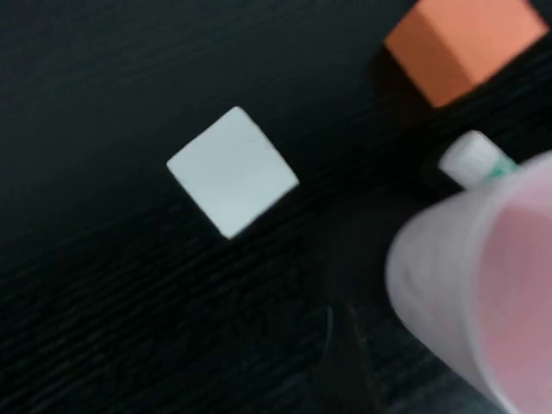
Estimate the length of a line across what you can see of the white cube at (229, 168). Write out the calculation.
Real span ≈ 3.8 cm
Endpoints: (201, 134), (265, 211)
Span in pixels = √((265 − 201)² + (211 − 134)²) = 100 px
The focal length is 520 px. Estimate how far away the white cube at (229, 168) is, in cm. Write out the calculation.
Depth = focal length × real span / span in pixels = 520 × 3.8 / 100 = 19.8 cm
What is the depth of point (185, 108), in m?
0.22
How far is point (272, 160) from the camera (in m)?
0.20
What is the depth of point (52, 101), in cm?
21.7
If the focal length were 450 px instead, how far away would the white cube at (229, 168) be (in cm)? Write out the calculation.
Depth = focal length × real span / span in pixels = 450 × 3.8 / 100 = 17.1 cm
